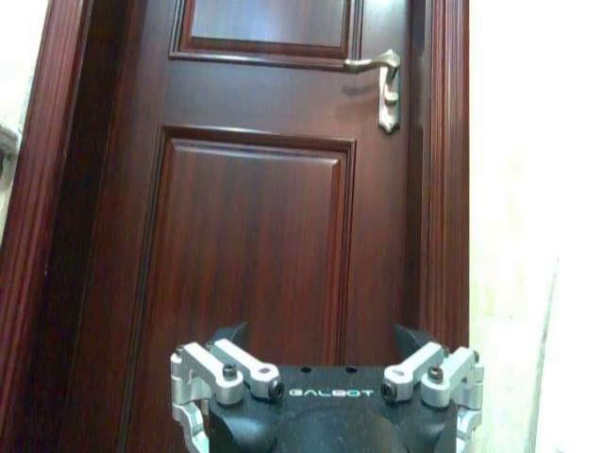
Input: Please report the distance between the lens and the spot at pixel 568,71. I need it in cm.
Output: 56.3 cm.
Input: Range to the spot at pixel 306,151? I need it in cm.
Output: Estimated at 65.9 cm.
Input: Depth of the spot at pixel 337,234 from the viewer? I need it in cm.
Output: The depth is 63.2 cm.
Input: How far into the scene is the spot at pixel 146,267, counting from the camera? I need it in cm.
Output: Roughly 63.5 cm from the viewpoint.
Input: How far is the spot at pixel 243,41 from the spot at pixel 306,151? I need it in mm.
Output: Just about 250 mm.
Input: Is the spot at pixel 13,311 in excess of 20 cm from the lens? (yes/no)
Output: yes
